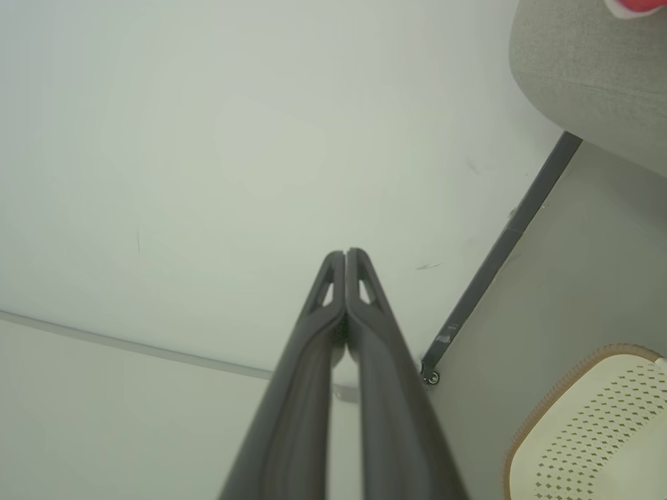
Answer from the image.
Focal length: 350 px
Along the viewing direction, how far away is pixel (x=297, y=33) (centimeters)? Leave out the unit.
66.9
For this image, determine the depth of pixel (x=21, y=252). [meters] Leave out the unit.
0.882
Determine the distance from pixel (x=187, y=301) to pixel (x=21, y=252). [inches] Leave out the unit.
16.9
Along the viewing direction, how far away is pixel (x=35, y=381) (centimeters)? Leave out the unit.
85.9
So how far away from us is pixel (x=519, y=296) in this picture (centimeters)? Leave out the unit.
84.9
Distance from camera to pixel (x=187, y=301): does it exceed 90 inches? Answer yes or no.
no
